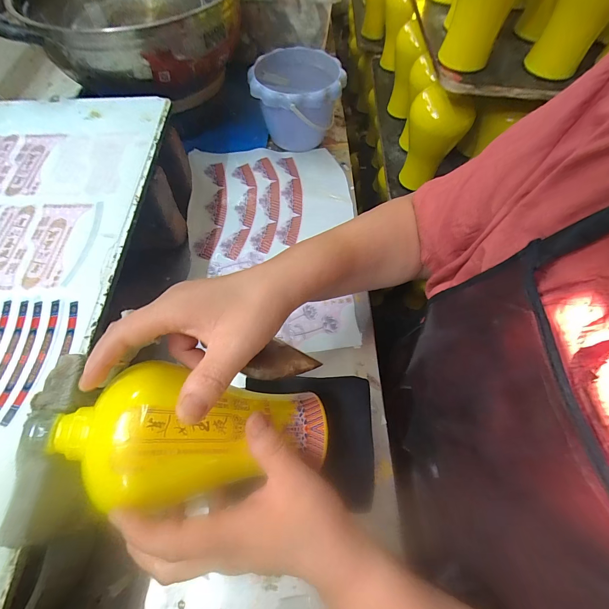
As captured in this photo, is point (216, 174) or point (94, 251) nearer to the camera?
point (94, 251)

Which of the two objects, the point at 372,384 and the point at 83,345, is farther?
the point at 372,384

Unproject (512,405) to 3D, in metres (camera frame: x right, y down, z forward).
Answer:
(0.133, 0.064, 0.201)

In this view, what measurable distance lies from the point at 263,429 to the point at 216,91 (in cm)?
61.7

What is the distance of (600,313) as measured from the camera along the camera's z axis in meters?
0.184

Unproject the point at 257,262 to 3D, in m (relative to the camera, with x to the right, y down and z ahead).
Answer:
(-0.070, -0.064, 0.475)

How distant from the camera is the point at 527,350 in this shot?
195 mm

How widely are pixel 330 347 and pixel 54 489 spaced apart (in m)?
0.292

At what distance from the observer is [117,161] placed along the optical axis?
0.375m

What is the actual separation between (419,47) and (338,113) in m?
0.213

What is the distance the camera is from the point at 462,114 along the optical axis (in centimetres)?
49.1

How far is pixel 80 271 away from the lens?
1.004ft

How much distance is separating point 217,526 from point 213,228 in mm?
415

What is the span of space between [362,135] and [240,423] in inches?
48.62

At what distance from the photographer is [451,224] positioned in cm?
29.2

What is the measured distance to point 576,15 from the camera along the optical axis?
0.382 meters

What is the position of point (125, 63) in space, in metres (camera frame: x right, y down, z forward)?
(-0.243, -0.328, 0.428)

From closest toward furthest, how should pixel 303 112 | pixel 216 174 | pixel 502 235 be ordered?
pixel 502 235 → pixel 303 112 → pixel 216 174

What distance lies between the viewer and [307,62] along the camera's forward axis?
54.9cm

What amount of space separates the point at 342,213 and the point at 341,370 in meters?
0.273

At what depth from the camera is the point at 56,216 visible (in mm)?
340

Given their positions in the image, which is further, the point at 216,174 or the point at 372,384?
the point at 216,174

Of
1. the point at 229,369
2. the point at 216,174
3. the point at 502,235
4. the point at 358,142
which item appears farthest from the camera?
the point at 358,142
